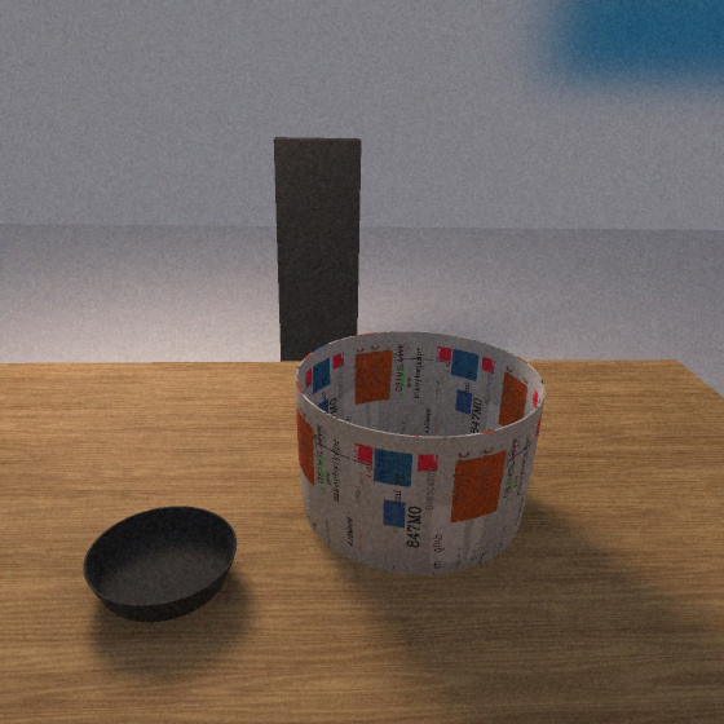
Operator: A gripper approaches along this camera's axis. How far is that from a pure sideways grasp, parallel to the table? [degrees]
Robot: 24
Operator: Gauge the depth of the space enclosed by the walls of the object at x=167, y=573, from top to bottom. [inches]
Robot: 0.6
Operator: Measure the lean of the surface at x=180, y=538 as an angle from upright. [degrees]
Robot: 90
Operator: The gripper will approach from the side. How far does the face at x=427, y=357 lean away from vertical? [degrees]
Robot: 0
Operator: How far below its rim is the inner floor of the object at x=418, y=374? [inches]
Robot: 3.7
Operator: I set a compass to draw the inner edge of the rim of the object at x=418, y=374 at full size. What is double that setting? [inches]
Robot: 6.1
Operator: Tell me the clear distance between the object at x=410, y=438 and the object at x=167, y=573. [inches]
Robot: 2.0
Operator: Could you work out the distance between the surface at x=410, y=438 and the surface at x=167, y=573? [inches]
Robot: 6.5
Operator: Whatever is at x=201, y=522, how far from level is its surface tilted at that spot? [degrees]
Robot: 70
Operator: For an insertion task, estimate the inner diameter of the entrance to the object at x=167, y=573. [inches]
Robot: 3.2
